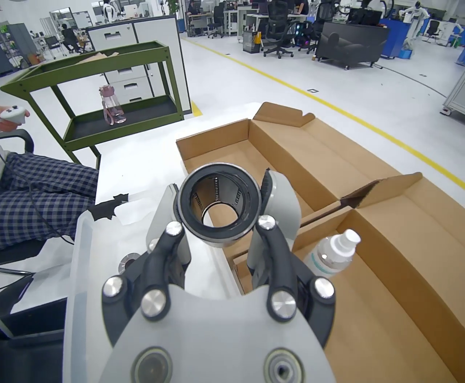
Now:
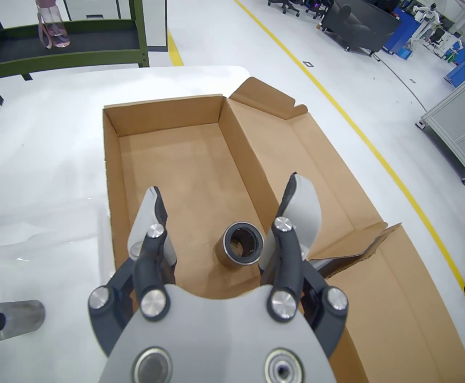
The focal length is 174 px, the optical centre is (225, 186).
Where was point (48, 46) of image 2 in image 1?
[111, 123]
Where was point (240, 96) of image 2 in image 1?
[260, 116]
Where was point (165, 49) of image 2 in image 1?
[190, 111]
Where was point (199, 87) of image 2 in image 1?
[229, 121]
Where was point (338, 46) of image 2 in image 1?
[337, 68]
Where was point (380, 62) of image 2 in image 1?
[383, 69]
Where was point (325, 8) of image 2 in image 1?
[315, 42]
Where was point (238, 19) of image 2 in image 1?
[243, 74]
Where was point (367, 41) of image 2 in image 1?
[364, 55]
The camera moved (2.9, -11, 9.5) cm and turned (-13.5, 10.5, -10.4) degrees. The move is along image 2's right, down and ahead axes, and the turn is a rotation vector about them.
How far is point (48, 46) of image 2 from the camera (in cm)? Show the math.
Same point in image 1: (111, 123)
Lens distortion: too large to triangulate
Depth by eye ≈ 70.7 cm
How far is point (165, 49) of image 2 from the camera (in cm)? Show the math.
Same point in image 1: (190, 111)
Lens distortion: too large to triangulate
Depth by eye ≈ 155.2 cm
